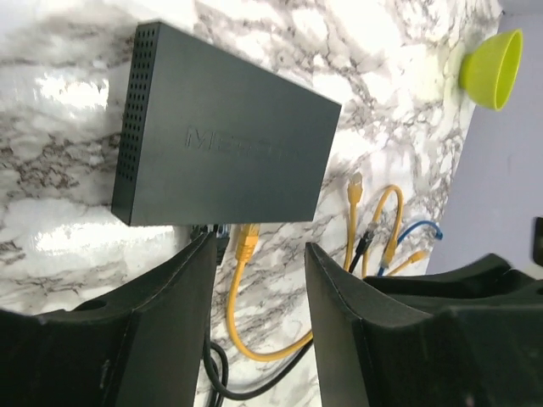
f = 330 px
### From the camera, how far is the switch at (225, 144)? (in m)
Approx. 0.194m.

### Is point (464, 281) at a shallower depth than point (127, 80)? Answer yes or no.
No.

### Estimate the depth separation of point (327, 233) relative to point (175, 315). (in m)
Approx. 0.271m.

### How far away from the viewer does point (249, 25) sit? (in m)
Approx. 0.213m.

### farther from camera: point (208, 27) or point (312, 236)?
Point (312, 236).

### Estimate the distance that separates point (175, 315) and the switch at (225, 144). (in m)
Approx. 0.129m.

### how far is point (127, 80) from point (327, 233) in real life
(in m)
Approx. 0.245m.

